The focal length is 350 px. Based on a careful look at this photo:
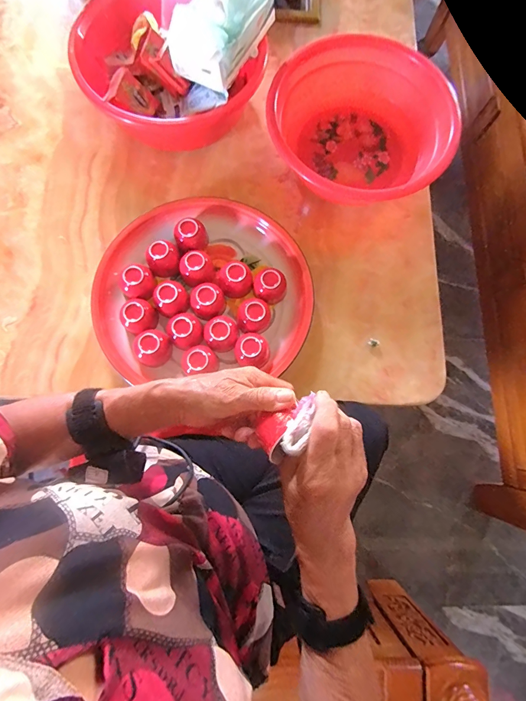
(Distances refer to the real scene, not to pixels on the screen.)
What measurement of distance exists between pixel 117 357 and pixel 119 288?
11.2 centimetres

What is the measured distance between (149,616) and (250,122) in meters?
0.73

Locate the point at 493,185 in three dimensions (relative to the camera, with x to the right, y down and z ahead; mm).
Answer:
(719, -514, 1086)

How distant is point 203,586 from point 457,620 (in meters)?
1.09

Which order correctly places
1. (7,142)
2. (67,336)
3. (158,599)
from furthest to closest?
1. (7,142)
2. (67,336)
3. (158,599)

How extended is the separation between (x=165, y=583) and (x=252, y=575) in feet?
0.49

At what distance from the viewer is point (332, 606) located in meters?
0.29

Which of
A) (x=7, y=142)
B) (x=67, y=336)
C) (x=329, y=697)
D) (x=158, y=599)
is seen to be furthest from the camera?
(x=7, y=142)

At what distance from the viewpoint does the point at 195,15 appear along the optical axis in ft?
1.54

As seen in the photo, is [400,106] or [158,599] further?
[400,106]

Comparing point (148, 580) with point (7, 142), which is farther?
point (7, 142)

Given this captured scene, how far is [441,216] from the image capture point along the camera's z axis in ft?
4.17

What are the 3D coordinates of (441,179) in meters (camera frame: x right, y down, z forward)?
(0.639, -0.611, 1.243)

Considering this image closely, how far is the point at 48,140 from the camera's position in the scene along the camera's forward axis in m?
0.62

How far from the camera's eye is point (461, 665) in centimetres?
64.0

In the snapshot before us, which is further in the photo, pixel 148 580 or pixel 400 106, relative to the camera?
pixel 400 106

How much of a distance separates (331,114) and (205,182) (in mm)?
265

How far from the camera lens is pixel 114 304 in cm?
56.4

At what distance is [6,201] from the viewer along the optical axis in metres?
0.59

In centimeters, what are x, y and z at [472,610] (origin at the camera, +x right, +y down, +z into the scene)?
(61.3, 76.0, 101.8)

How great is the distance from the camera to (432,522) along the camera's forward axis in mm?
1065

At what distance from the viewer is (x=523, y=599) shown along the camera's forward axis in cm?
103.4

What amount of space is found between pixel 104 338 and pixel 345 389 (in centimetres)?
39.5
